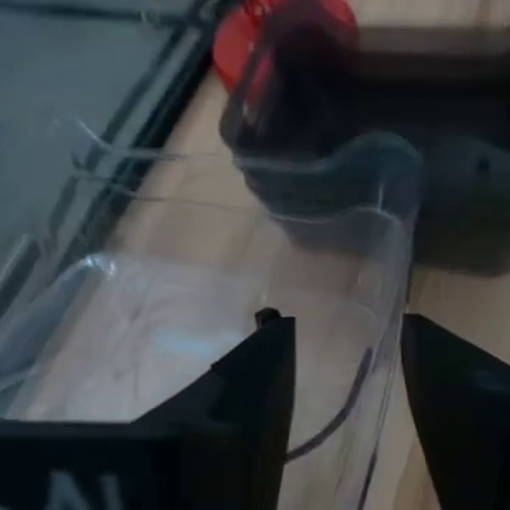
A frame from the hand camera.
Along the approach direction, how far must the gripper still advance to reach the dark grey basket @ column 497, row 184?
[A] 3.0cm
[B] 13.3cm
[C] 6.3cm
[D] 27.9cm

[B]

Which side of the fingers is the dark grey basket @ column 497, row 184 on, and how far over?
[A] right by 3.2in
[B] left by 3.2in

[A]

